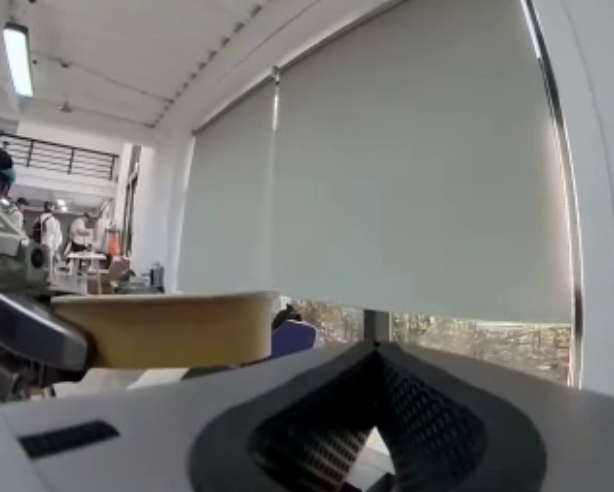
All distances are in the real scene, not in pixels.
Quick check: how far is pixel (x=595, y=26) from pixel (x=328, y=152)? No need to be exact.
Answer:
About 1.3 m.
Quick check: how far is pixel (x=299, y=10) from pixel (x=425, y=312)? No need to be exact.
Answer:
About 1.9 m.
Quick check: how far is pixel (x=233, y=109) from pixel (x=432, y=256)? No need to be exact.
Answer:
About 2.3 m.
